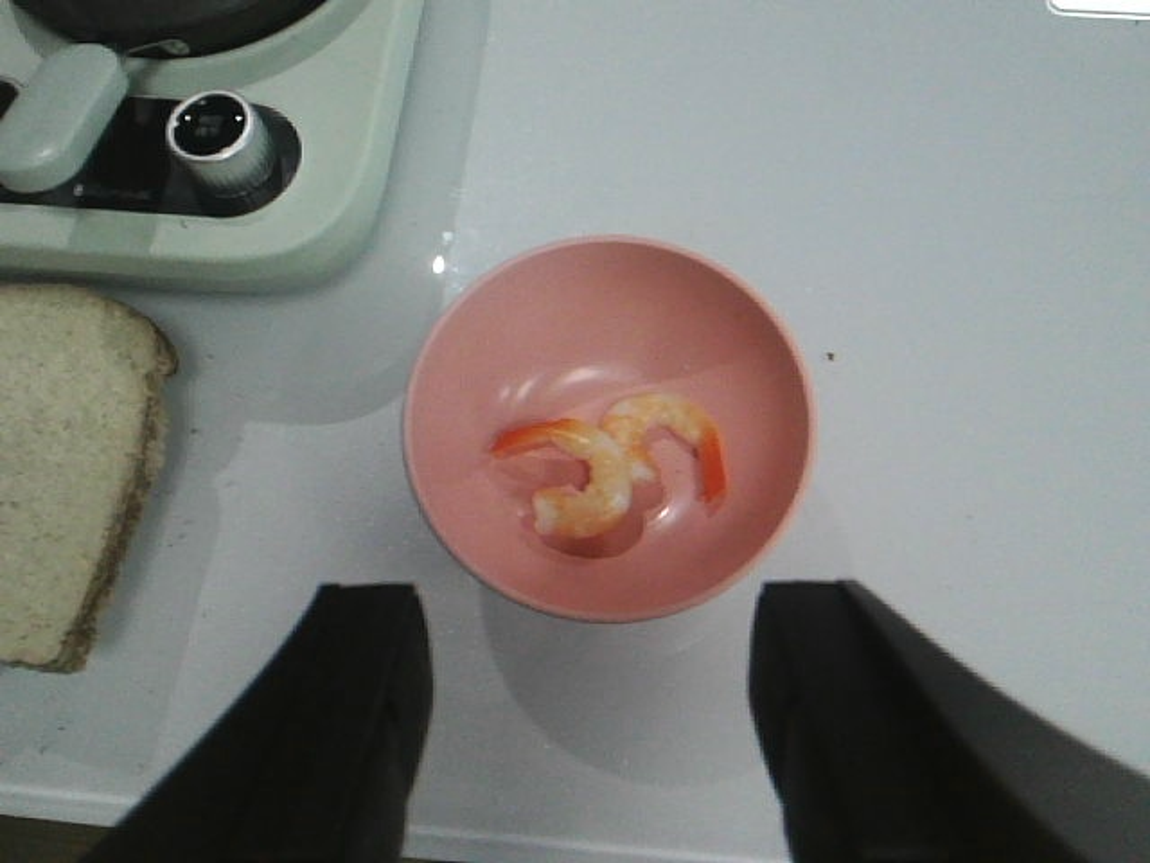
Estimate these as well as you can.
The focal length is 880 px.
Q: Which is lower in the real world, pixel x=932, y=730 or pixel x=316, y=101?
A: It's pixel x=316, y=101.
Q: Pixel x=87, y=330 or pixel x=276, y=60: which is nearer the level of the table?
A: Pixel x=87, y=330 is lower.
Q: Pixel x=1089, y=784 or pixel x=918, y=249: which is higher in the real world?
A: It's pixel x=1089, y=784.
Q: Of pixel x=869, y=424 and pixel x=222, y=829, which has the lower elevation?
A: Pixel x=869, y=424 is lower.
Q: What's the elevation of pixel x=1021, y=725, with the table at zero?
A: It's 24.4 cm up.
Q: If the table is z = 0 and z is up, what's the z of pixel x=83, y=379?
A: It's 3.4 cm up.
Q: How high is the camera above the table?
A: It's 32.9 cm up.
